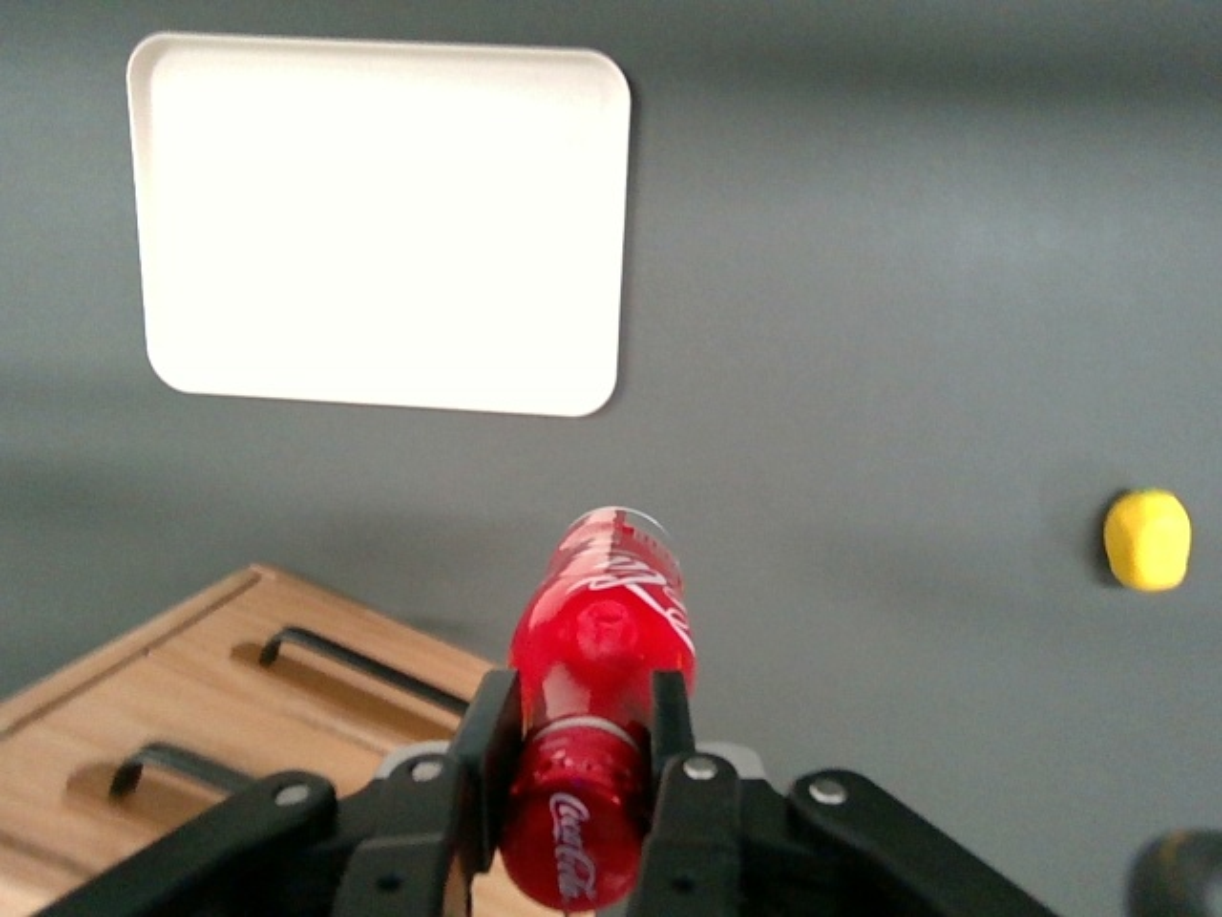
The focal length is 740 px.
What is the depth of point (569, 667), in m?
0.171
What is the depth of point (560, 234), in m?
0.560
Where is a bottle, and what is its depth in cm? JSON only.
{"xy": [594, 717], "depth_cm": 14.9}
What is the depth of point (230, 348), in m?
0.591
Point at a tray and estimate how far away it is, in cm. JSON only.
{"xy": [382, 218], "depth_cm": 56.5}
